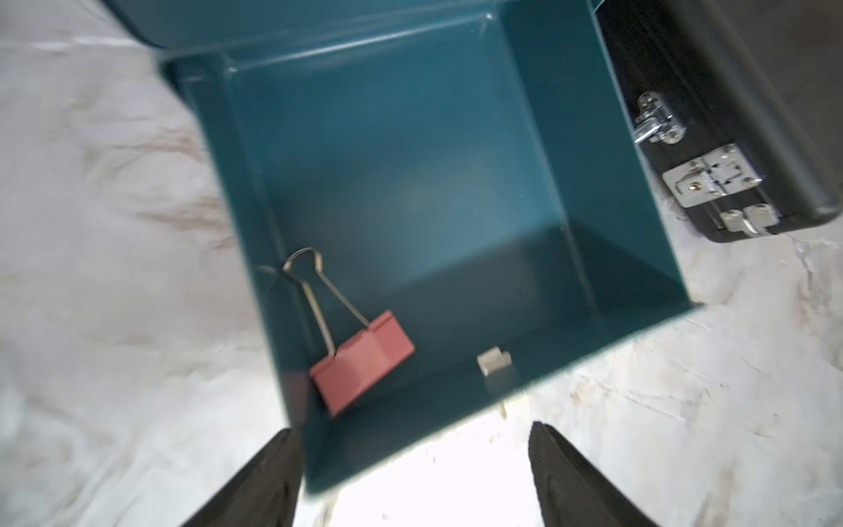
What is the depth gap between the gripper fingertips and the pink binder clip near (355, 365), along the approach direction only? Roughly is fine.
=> roughly 6 cm
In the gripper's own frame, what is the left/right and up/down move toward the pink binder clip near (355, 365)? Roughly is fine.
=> left 3 cm, down 2 cm
